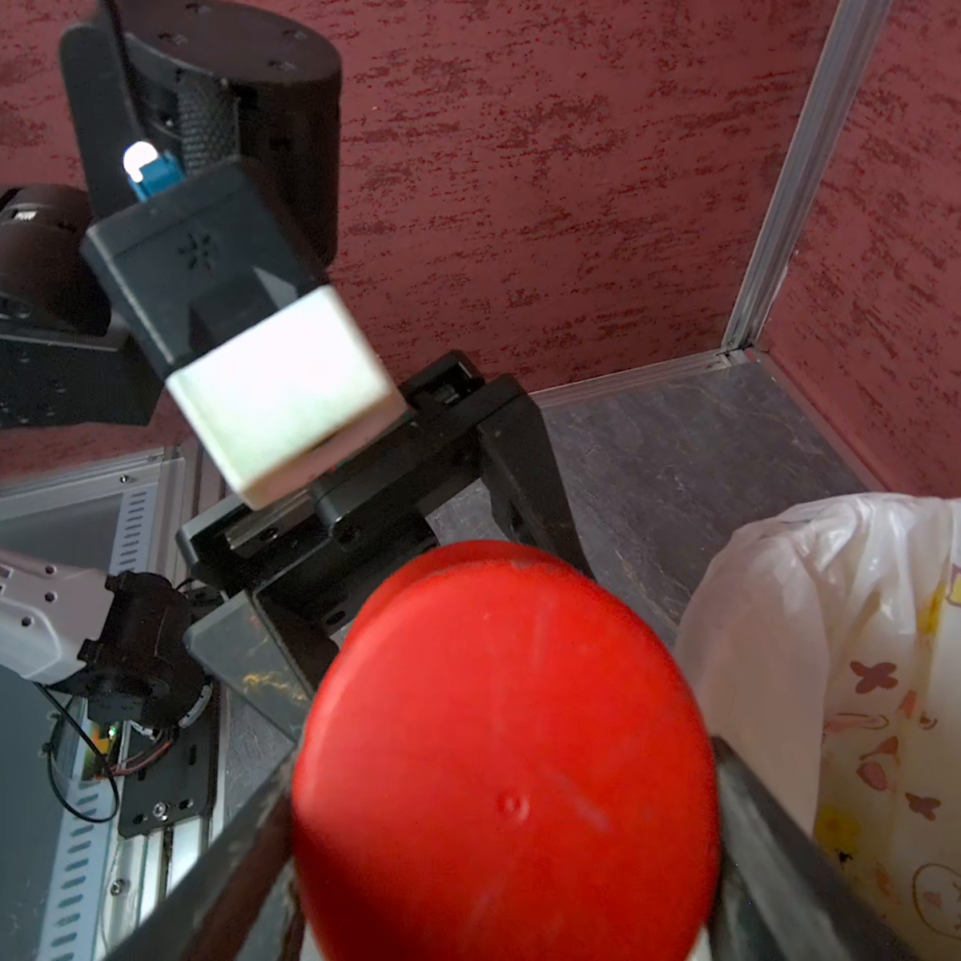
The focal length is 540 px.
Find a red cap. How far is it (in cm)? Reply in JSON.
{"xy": [504, 772], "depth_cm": 7.6}
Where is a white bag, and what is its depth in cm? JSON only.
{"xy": [948, 669], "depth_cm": 25.3}
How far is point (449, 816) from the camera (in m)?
0.075
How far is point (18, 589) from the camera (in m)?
0.331
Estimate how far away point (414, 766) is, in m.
0.076
